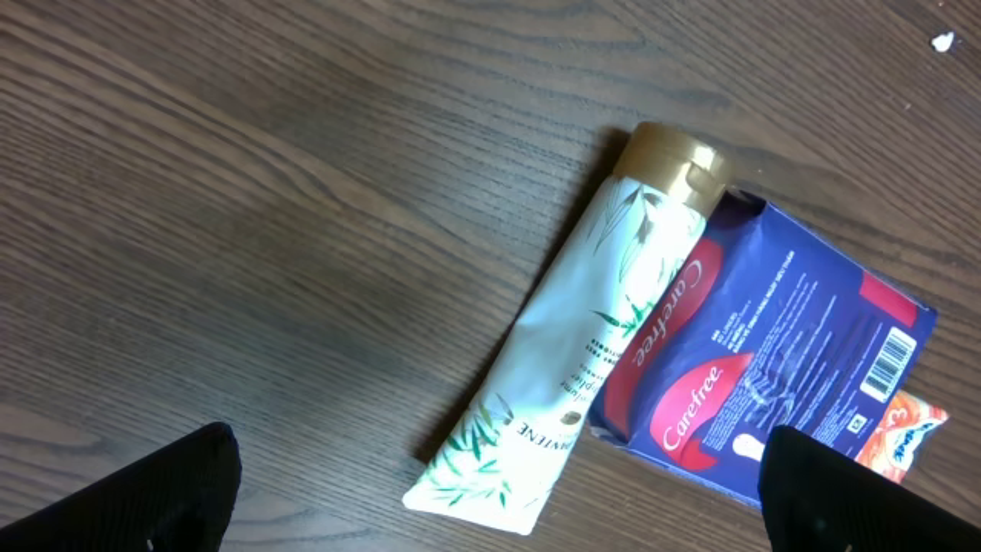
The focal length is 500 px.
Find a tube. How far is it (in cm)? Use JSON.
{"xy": [485, 483], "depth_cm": 23.6}
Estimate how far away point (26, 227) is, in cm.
20.9
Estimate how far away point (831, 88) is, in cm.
25.5
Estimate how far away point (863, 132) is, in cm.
26.3
